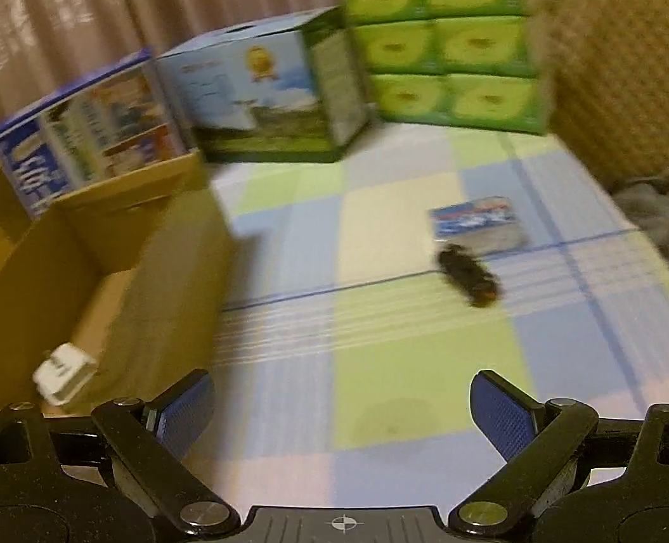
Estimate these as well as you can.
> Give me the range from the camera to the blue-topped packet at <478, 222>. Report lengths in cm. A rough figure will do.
43 centimeters
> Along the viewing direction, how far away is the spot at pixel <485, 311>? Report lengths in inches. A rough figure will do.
15 inches
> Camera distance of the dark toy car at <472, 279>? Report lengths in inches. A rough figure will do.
16 inches
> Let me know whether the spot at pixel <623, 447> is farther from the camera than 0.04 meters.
yes
